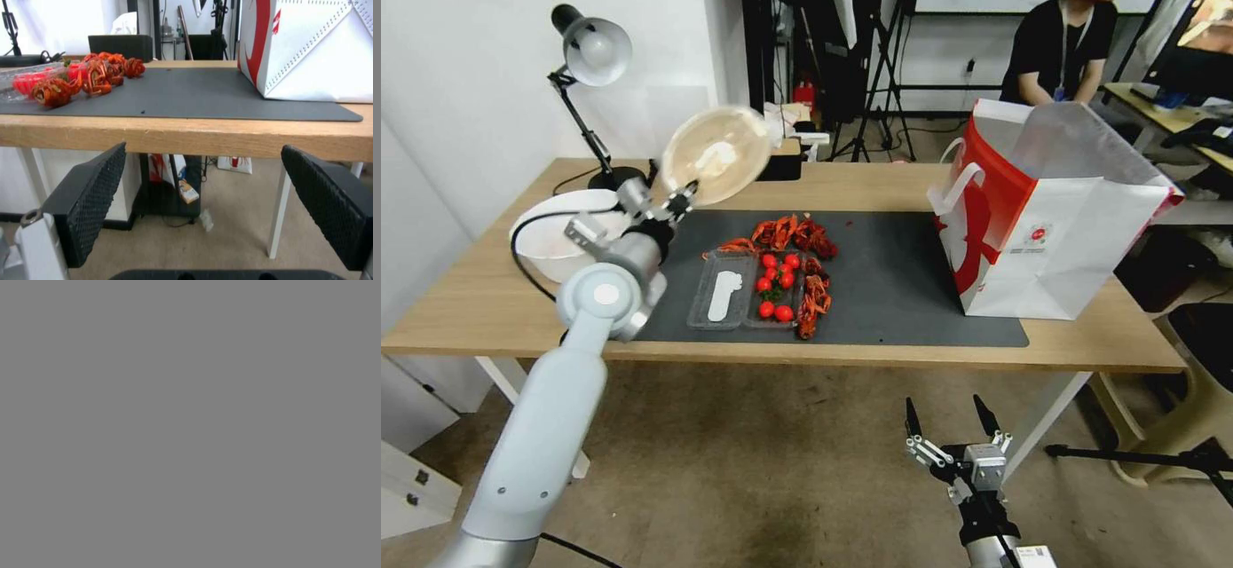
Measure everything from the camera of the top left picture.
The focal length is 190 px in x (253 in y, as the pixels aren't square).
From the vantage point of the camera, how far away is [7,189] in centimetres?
107.7

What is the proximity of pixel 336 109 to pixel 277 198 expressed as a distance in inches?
28.57

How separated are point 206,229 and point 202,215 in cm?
7.1

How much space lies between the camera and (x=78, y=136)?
0.686ft

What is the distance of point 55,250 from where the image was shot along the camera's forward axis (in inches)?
2.39

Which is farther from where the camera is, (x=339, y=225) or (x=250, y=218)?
(x=250, y=218)

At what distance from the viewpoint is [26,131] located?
215 mm

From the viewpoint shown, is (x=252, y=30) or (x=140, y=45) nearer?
(x=252, y=30)

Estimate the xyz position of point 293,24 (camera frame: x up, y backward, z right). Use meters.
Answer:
(0.113, -0.243, 0.141)

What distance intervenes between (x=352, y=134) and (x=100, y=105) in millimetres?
297

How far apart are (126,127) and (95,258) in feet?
3.275

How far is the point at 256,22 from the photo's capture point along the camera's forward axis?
312 mm

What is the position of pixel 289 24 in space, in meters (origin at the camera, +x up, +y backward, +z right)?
(0.114, -0.244, 0.135)

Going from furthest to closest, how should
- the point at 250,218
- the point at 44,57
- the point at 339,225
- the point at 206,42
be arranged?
1. the point at 206,42
2. the point at 250,218
3. the point at 44,57
4. the point at 339,225

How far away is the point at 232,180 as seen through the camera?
1.476 m

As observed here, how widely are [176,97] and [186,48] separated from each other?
2.299 m

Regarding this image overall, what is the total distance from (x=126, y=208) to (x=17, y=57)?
718 mm

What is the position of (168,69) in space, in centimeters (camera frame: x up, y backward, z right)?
(15.6, -55.7, -5.5)

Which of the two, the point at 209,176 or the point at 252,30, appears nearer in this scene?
the point at 252,30

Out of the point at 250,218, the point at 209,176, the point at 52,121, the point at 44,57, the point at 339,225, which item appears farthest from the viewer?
the point at 209,176

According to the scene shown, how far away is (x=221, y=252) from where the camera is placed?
3.251ft

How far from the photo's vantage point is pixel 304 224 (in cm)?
111.5

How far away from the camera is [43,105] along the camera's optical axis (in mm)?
264
